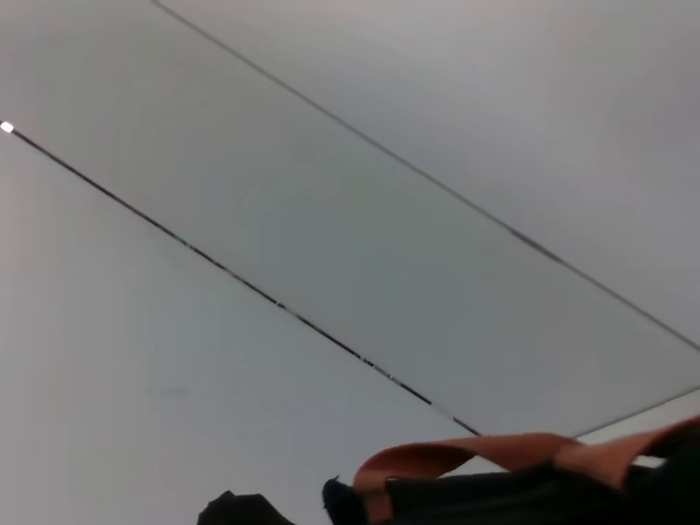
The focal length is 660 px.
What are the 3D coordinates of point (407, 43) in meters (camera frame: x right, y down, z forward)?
(0.034, -0.153, 0.460)

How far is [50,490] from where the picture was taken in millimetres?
737

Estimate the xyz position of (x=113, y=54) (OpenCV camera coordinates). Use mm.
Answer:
(-230, -198, 629)

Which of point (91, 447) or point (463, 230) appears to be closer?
point (463, 230)

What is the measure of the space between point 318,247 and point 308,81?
0.25 metres

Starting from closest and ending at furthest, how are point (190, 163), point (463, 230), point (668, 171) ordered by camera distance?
point (668, 171) < point (463, 230) < point (190, 163)

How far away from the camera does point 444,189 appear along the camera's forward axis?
0.58m

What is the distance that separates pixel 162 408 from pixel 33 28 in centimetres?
43.4

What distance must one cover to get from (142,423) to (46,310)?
18.0 cm

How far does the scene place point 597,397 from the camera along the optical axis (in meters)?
0.73

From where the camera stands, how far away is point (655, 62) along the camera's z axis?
403 mm

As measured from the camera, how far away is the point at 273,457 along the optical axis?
2.630 feet

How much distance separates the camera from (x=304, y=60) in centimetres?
51.7

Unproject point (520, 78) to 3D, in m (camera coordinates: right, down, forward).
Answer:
(0.110, -0.126, 0.452)

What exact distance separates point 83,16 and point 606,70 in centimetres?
45.4

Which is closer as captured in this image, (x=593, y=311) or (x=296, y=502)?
(x=593, y=311)

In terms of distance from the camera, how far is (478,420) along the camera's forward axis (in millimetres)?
840

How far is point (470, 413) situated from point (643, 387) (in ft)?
0.73

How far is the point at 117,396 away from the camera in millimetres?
785

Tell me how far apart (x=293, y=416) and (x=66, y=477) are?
0.26 m

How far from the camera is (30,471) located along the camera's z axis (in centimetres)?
73.9

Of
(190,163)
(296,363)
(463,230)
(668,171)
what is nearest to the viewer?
(668,171)
